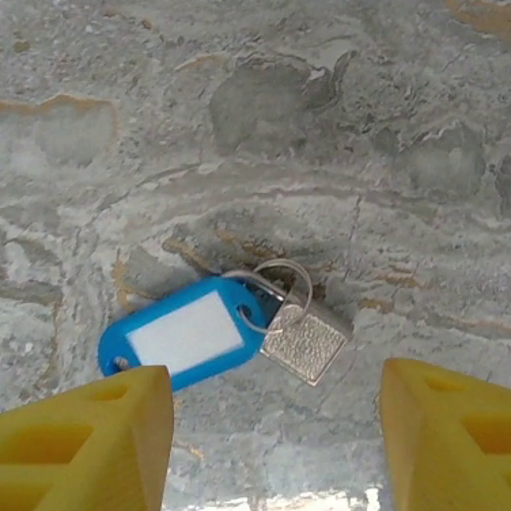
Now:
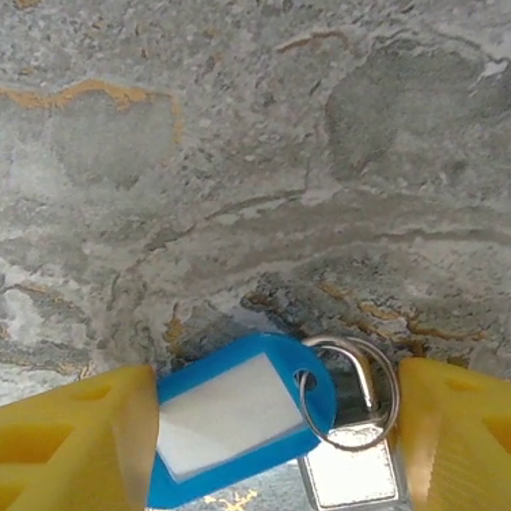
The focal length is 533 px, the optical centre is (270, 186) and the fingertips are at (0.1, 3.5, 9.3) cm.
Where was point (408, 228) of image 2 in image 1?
[271, 188]
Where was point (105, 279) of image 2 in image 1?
[71, 232]
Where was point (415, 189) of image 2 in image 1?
[273, 160]
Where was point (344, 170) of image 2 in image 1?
[224, 148]
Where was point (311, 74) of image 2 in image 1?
[198, 84]
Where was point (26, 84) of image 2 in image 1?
[21, 100]
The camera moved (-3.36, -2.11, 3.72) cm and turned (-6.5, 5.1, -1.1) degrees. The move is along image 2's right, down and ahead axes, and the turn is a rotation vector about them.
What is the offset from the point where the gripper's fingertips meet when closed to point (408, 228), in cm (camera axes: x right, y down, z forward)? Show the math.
In image 1: (271, 188)
Lens distortion: small
With the camera's turn undone = (271, 188) rotated by (6.5, -5.1, 1.1) degrees = (224, 127)
Shift in x = 224 - 408 = -184 px
Pixels from centre = 224 - 270 = -46 px
Depth = (focal length * move right - pixels from centre * move ahead) / shift = (533 * (-3.36) - (-46) * 3.72) / (-184) = (-1790.88 - (-171.12)) / (-184) = -1619.76 / (-184) = 8.8 cm
Right of the camera = (x - centre x) * depth / focal length = (408 - 270) * 8.8 / 533 = 2.3 cm
Down from the camera = (y - centre y) * depth / focal length = (228 - 186) * 8.8 / 533 = 0.7 cm
Offset = (right, down, depth) - fingertips = (2.3, 0.7, 8.8) - (0.1, 3.5, 9.3) = (2.2, -2.8, -0.5) cm
Between the fingers? no
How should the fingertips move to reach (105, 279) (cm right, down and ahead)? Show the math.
In image 1: (71, 232)
Lens distortion: small
With the camera's turn undone = (71, 232) rotated by (6.5, -5.1, 1.1) degrees = (15, 168)
Shift in y = 168 - 279 = -111 px
Pixels from centre = 168 - 186 = -18 px
Depth = (focal length * move down - pixels from centre * move ahead) / shift = (533 * (-2.11) - (-18) * 3.72) / (-111) = (-1124.63 - (-66.96)) / (-111) = -1057.67 / (-111) = 9.5 cm
Right of the camera = (x - centre x) * depth / focal length = (105 - 270) * 9.5 / 533 = -2.9 cm
Down from the camera = (y - centre y) * depth / focal length = (279 - 186) * 9.5 / 533 = 1.7 cm
Offset = (right, down, depth) - fingertips = (-2.9, 1.7, 9.5) - (0.1, 3.5, 9.3) = (-3.0, -1.8, 0.2) cm
Between the fingers? maybe
